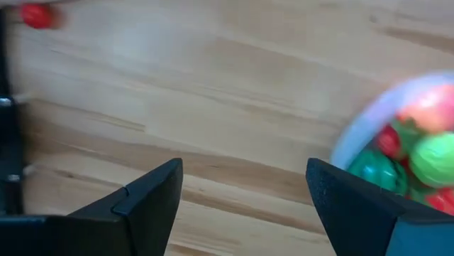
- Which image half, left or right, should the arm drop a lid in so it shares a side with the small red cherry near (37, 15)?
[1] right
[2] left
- 2
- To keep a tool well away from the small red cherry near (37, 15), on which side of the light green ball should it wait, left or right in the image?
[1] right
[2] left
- 1
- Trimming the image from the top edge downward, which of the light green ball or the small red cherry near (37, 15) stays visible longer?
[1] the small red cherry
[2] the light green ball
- 2
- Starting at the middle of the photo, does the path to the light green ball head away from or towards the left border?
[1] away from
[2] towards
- 1
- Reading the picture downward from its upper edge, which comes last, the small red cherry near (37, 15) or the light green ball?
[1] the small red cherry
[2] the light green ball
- 2
